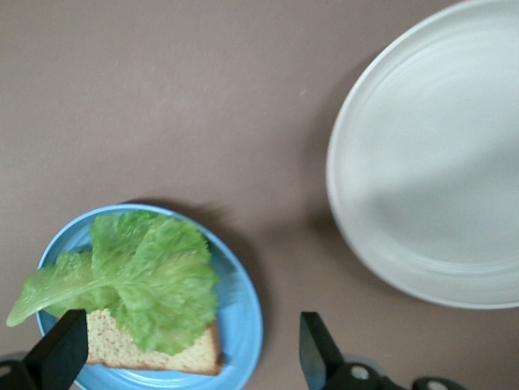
side-to-side offset of the bread located at (130, 355) from fingertips
Measure in inches. Round it. Left: 3 inches.
In which direction and by how much should the end effector translate sideways to align with the lettuce leaf located at (136, 276), in inches? Round it. Left: 2 inches.
what is distance of the lettuce leaf located at (136, 276) to the camera
Measure in inches. Round it. 11 inches.
My hand camera: how far up or down to the bread located at (130, 355) from my aim, in inches? Round it. Down: 4 inches.
Forward gap along the gripper's pointing direction between gripper tips and the bread located at (130, 355), in inches? Round it. 6 inches.
